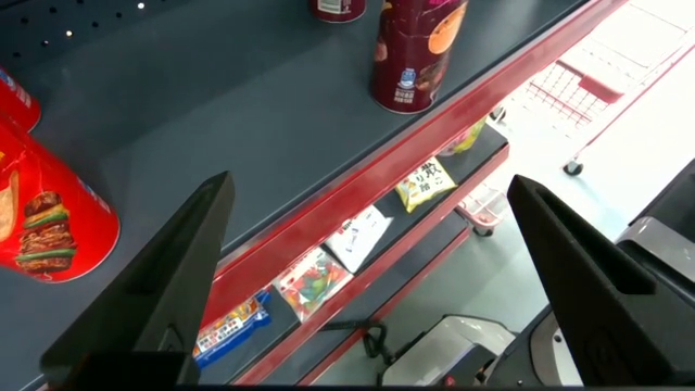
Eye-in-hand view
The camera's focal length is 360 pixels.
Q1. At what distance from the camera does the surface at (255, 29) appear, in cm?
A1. 38.5 centimetres

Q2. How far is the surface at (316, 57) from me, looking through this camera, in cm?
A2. 36.5 centimetres

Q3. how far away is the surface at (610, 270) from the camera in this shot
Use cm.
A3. 9.0 centimetres

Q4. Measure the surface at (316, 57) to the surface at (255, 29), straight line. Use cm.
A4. 8.0 centimetres

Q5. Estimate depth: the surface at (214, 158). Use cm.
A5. 30.1 centimetres

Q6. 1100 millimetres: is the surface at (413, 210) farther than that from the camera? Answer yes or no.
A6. no

